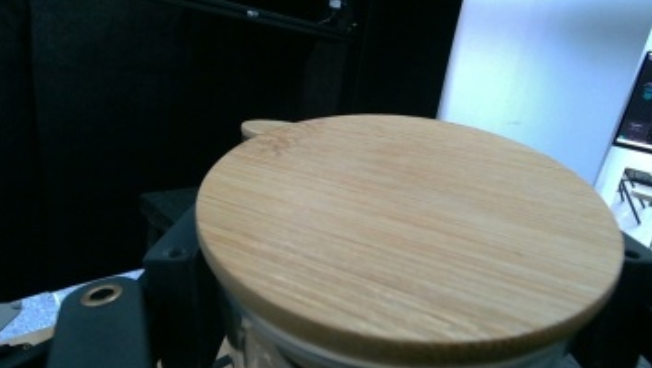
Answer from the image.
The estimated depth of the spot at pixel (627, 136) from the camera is 1.44 m.
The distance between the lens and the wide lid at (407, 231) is 0.07 m.
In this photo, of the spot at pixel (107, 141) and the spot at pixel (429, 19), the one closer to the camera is the spot at pixel (107, 141).
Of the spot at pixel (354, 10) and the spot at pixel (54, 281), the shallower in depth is the spot at pixel (54, 281).
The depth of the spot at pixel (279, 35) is 1.42 m.
